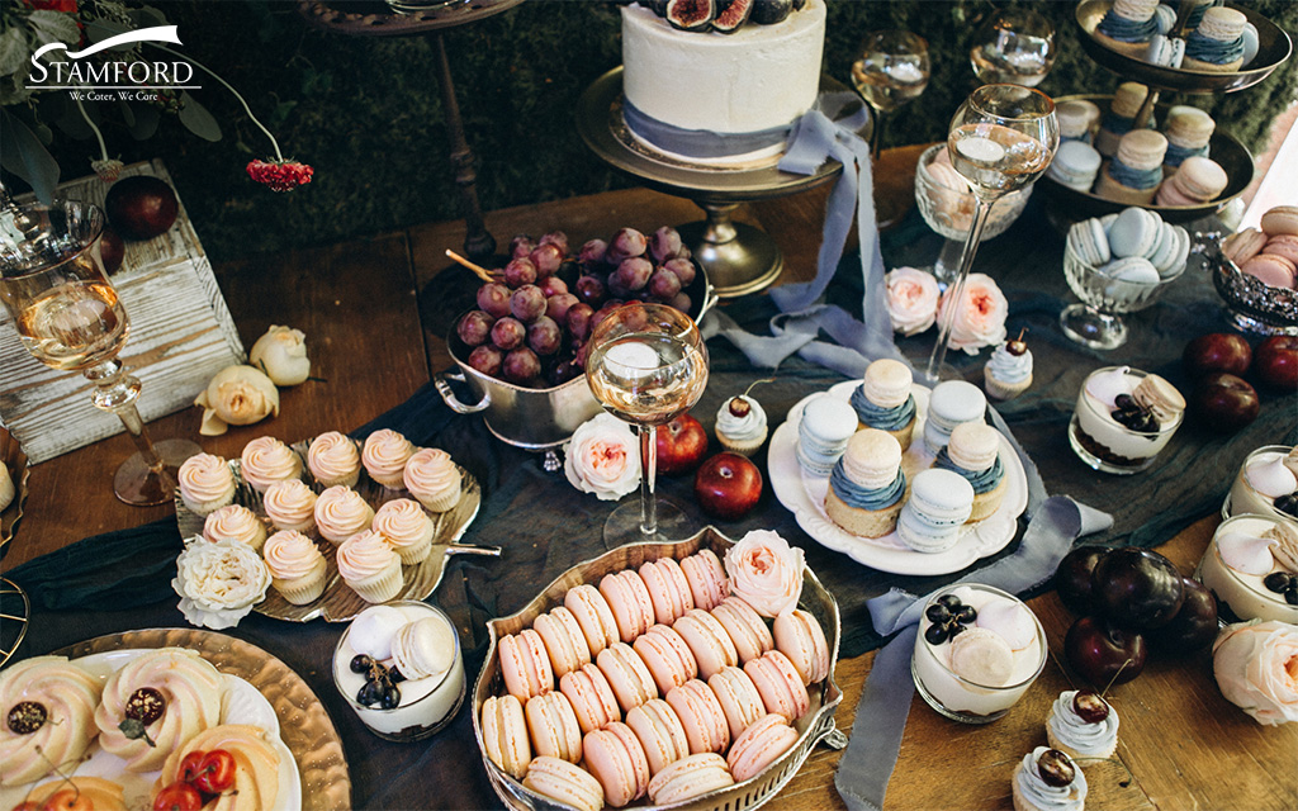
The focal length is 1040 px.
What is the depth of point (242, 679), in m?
0.586
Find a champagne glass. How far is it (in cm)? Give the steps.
Location: (993, 167)
Edges: (928, 383), (1019, 88)
Apparent size = √((1019 - 928)² + (383 - 88)²) = 309 px
Real size ≈ 20.4 cm
Distance from the camera = focal length · real size / apparent size = 1040 · 20.4 / 309 = 68.7 cm
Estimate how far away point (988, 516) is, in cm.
67.6
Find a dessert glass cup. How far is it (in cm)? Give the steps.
Location: (415, 692)
Edges: (334, 665), (462, 703)
Apparent size = √((462 - 334)² + (703 - 665)²) = 134 px
Real size ≈ 7.2 cm
Distance from the camera = focal length · real size / apparent size = 1040 · 7.2 / 134 = 55.9 cm
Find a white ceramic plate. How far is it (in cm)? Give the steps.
Location: (913, 461)
Edges: (767, 469), (1014, 531)
Apparent size = √((1014 - 767)² + (531 - 469)²) = 255 px
Real size ≈ 16.5 cm
Distance from the camera = focal length · real size / apparent size = 1040 · 16.5 / 255 = 67.3 cm
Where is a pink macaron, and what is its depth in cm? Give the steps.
Location: (506, 735)
Edges: (496, 696), (517, 777)
Apparent size = √((517 - 496)² + (777 - 696)²) = 84 px
Real size ≈ 4.3 cm
Distance from the camera = focal length · real size / apparent size = 1040 · 4.3 / 84 = 53.2 cm
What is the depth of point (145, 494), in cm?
71.5
